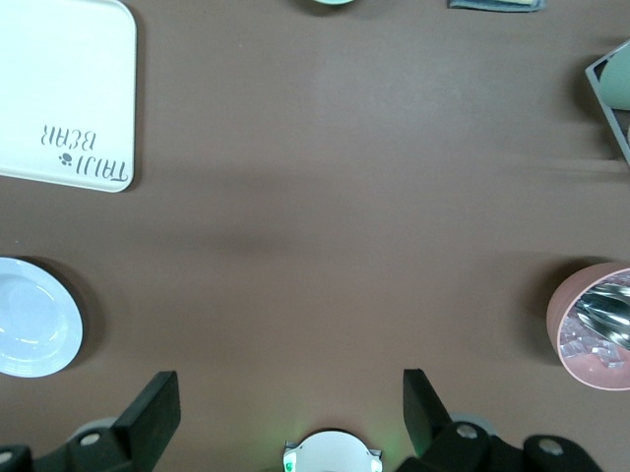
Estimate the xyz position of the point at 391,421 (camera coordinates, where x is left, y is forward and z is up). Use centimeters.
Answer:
(-13.6, 69.3, -33.7)

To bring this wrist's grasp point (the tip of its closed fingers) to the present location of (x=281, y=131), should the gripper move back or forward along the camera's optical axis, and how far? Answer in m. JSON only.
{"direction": "forward", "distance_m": 0.395}

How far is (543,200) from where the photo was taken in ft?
1.874

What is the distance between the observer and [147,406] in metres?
0.121

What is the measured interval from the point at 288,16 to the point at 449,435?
54.9 centimetres

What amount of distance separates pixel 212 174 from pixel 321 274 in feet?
0.762

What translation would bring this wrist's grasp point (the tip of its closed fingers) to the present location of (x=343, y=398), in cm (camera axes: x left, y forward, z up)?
(-5.7, 52.0, -23.1)

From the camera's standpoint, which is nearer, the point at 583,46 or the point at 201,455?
the point at 583,46

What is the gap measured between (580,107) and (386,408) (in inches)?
22.55

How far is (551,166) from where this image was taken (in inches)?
21.94

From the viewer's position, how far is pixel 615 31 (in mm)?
504

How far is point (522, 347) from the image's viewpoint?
642mm

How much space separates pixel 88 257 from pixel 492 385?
0.726m

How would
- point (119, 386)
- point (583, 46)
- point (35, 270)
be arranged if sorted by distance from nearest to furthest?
point (583, 46)
point (35, 270)
point (119, 386)

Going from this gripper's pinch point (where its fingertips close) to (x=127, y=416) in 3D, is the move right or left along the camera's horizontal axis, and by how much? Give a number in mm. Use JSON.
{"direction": "left", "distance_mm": 47}

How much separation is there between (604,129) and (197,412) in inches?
32.06

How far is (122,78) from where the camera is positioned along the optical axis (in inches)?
21.40

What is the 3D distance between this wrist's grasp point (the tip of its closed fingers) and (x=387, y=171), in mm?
451

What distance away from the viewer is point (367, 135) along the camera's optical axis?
55.6 cm

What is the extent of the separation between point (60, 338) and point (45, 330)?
0.032 m

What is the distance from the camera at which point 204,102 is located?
55.2cm

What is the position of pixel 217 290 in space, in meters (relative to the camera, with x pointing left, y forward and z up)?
(0.167, 0.634, -0.088)

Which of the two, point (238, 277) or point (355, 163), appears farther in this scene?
point (238, 277)

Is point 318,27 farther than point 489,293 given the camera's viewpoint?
No

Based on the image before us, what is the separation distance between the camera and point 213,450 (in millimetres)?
729

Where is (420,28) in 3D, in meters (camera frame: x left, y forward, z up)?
(-0.141, 0.513, 0.285)

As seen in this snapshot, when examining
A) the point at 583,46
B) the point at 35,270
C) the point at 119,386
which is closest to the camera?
the point at 583,46
